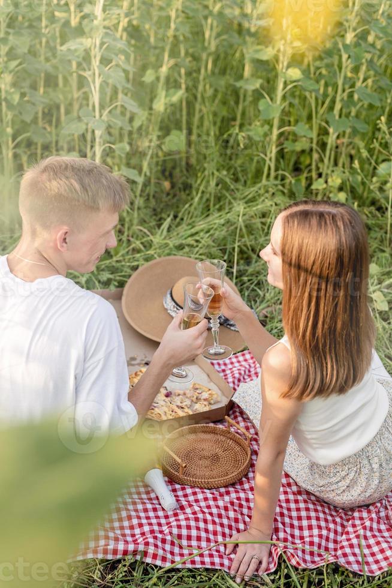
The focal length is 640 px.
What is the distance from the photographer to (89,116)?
11.4 ft

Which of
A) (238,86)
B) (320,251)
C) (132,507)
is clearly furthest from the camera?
(238,86)

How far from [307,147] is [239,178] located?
0.53 m

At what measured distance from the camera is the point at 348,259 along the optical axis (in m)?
1.80

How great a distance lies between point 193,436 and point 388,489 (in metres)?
0.80

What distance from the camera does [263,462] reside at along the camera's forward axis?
1971 millimetres

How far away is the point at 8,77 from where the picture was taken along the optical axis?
363 centimetres

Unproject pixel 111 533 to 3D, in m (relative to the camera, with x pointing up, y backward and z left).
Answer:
(-0.77, -2.04, 0.27)

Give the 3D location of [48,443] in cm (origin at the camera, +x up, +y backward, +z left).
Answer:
(-9, -40, 9)

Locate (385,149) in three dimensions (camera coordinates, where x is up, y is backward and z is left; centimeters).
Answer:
(97, -427, -127)

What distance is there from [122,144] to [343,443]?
2.17m

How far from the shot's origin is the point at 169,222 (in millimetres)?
4180

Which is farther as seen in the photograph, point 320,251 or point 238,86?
point 238,86

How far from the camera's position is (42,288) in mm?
1773

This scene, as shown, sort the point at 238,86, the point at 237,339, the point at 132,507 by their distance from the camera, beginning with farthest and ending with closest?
the point at 238,86, the point at 237,339, the point at 132,507

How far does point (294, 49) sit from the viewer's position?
12.2 feet

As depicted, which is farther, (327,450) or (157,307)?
(157,307)

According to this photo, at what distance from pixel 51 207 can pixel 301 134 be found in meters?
2.40

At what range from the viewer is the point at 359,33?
13.4 feet

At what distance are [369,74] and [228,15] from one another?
103 cm

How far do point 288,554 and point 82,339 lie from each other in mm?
1025

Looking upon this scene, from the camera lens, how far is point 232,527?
7.18ft
